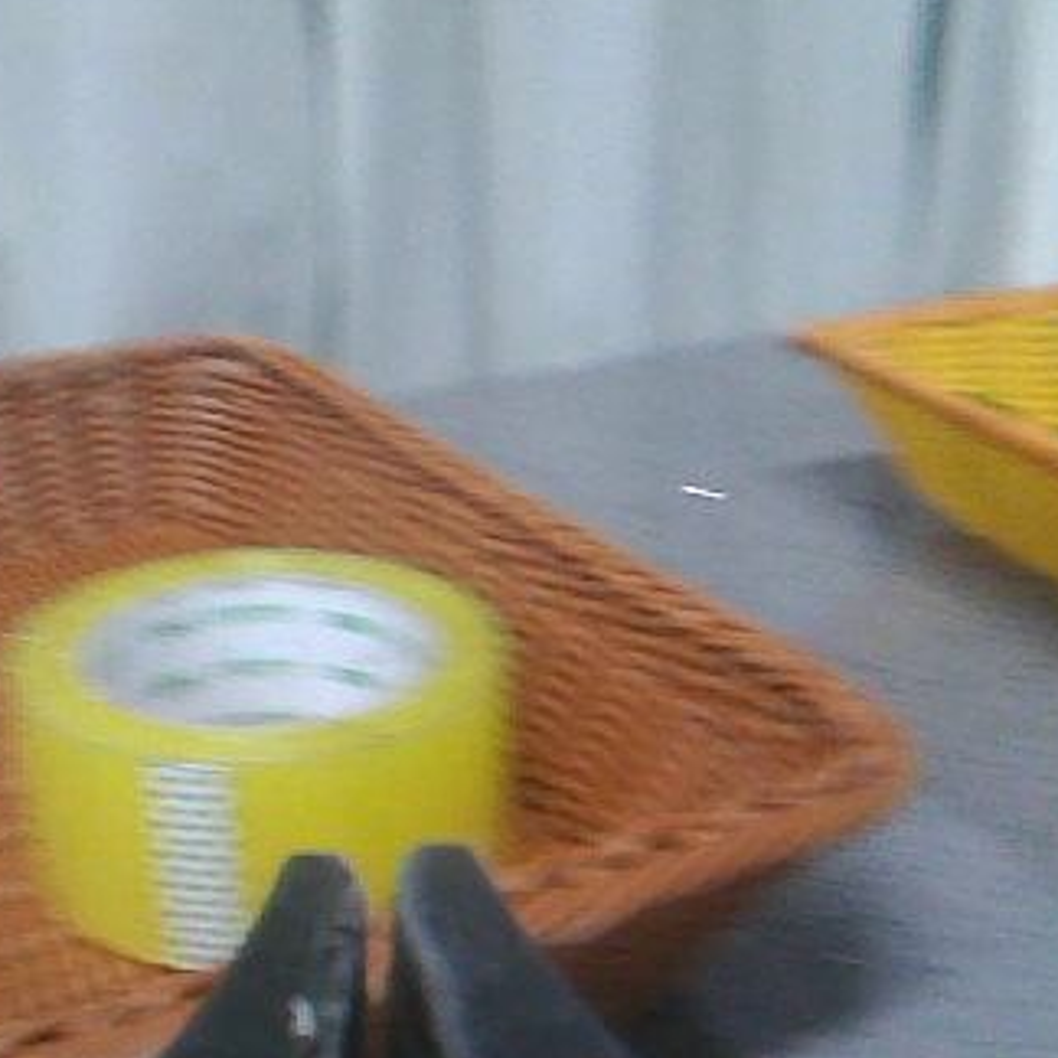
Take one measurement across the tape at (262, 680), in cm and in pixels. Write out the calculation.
True size ≈ 10.4 cm
Opposite edges: (22, 788), (506, 712)
Size in pixels = √((506 - 22)² + (788 - 712)²) = 490 px
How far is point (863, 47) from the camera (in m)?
0.78
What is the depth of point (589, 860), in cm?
28.1
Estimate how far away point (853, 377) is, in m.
0.55
